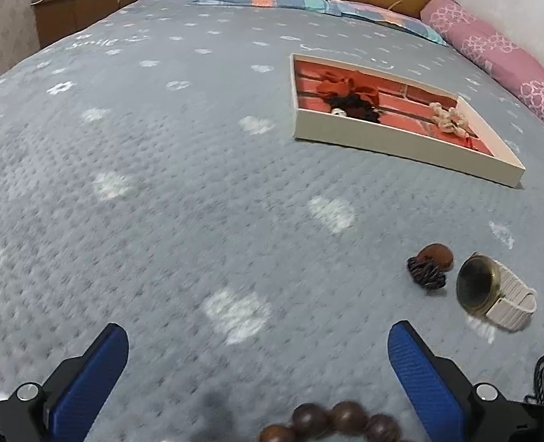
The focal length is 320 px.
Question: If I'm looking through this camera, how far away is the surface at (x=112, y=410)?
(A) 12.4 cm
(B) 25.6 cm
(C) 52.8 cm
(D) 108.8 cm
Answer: (A) 12.4 cm

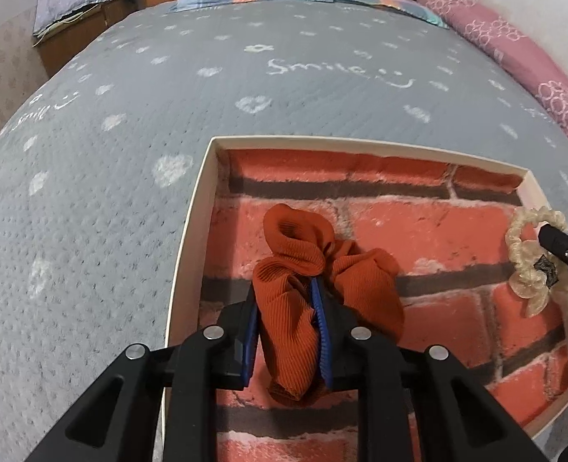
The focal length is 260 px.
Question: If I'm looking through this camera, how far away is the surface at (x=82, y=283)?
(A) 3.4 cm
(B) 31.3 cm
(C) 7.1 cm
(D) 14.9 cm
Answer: (D) 14.9 cm

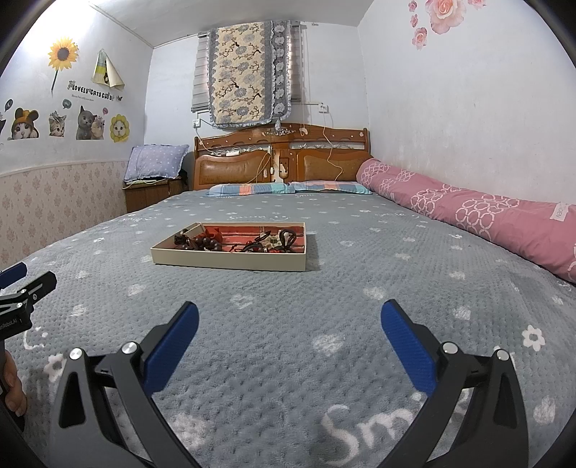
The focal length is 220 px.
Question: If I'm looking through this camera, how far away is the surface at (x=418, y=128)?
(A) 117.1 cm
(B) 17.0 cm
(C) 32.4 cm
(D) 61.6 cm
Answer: (A) 117.1 cm

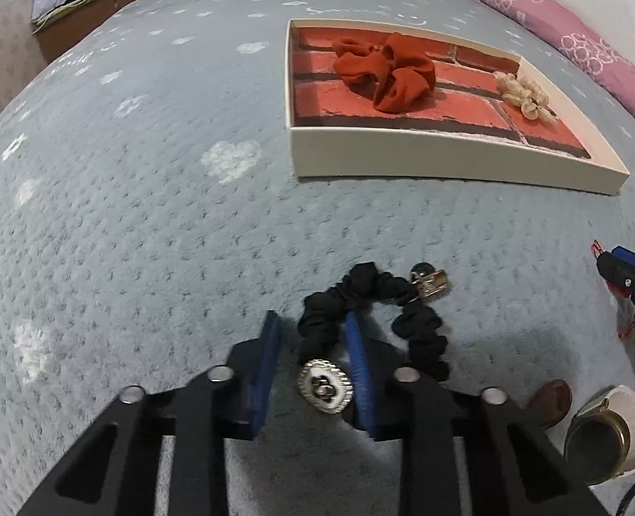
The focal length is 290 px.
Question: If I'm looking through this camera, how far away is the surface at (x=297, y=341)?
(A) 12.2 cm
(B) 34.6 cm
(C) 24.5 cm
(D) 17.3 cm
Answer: (A) 12.2 cm

